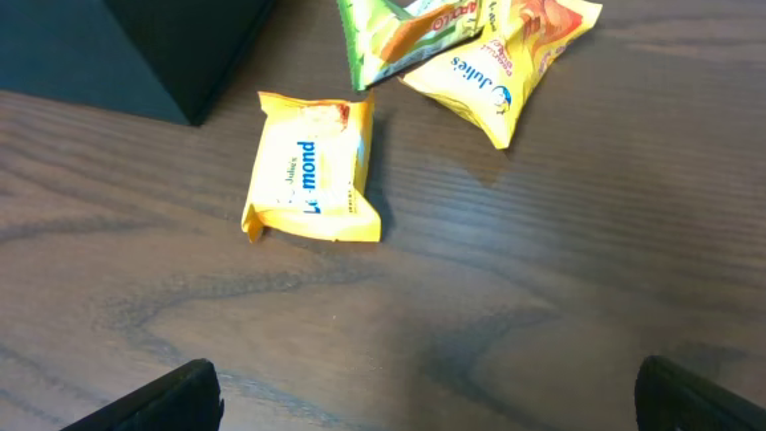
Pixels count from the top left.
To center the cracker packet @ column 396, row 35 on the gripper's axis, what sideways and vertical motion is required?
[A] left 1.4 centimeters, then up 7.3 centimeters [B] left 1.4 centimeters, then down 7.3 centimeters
A
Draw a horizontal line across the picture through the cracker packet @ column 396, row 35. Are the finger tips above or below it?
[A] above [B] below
B
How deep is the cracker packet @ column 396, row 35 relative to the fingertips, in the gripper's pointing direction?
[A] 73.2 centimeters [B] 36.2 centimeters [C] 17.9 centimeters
C
